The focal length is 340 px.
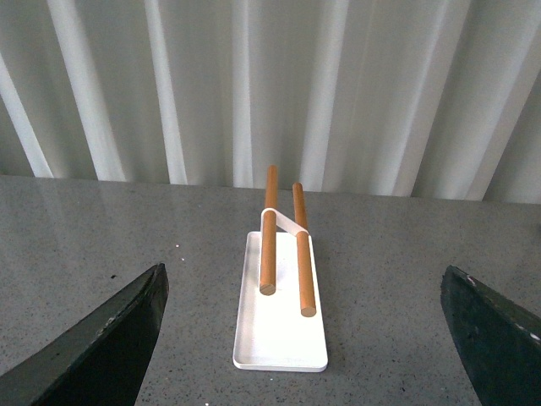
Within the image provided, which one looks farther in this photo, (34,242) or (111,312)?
(34,242)

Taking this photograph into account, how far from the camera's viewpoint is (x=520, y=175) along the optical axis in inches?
28.03

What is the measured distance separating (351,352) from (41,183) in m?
0.715

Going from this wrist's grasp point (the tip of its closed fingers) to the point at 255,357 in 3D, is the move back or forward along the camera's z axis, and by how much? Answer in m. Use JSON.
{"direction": "forward", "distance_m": 0.277}

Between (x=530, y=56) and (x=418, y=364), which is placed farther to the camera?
(x=530, y=56)

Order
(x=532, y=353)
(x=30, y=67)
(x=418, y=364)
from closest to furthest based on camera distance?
(x=532, y=353) → (x=418, y=364) → (x=30, y=67)

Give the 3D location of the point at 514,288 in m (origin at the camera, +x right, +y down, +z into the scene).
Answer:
(0.363, 0.120, 0.495)

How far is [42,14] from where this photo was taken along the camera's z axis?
23.12 inches

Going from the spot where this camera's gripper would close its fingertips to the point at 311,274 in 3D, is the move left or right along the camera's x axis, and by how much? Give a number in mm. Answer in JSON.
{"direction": "right", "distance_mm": 33}

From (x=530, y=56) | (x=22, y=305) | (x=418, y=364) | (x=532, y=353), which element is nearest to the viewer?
(x=532, y=353)

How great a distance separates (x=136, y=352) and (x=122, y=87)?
0.683 m

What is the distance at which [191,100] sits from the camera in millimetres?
642

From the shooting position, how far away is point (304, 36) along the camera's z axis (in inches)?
23.00

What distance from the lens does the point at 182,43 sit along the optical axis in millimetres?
582

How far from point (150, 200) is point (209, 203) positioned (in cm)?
11.8

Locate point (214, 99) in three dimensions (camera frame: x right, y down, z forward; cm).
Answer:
(-11.1, -21.6, 66.7)

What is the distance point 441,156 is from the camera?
0.705 meters

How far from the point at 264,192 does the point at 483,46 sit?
0.475 m

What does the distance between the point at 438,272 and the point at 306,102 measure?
1.247 feet

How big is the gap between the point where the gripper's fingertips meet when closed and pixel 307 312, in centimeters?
21.5

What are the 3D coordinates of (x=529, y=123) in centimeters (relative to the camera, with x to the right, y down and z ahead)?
(50.8, -16.7, 65.3)

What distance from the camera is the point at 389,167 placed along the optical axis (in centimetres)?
70.1

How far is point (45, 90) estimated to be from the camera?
0.658 metres

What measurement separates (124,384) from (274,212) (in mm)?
319

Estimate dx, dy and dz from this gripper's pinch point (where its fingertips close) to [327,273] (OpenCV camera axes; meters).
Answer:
(0.077, 0.077, 0.404)

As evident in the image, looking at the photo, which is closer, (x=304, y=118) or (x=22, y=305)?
(x=22, y=305)

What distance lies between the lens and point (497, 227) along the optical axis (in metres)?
0.639
